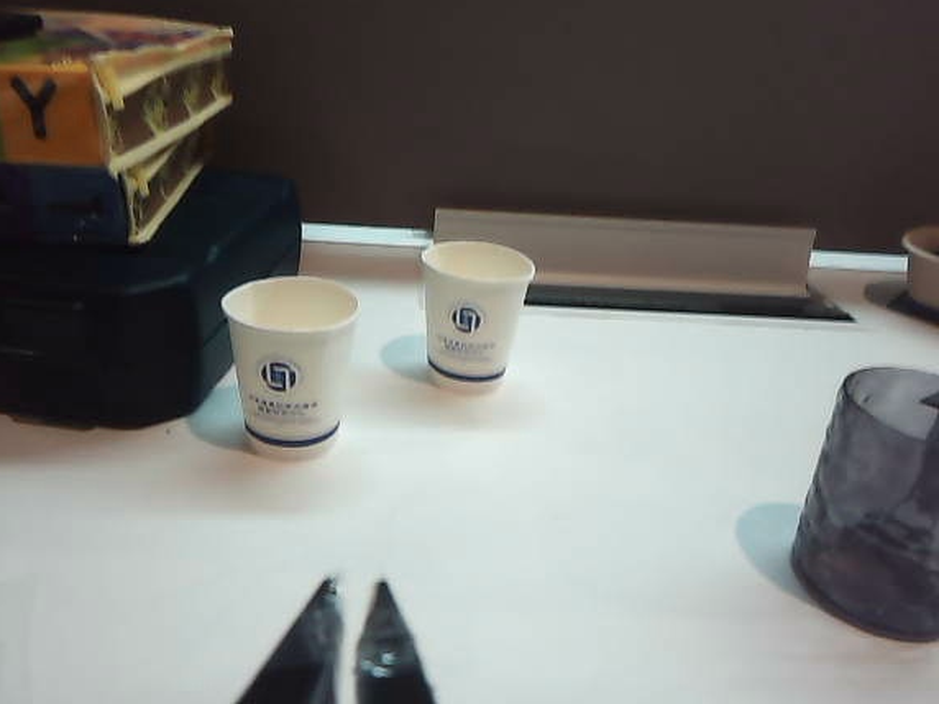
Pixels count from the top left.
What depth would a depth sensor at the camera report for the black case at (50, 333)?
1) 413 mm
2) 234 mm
1)
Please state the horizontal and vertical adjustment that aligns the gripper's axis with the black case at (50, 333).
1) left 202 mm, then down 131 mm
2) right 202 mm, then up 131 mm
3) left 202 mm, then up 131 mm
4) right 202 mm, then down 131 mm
1)
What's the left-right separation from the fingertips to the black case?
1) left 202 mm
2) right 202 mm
1)
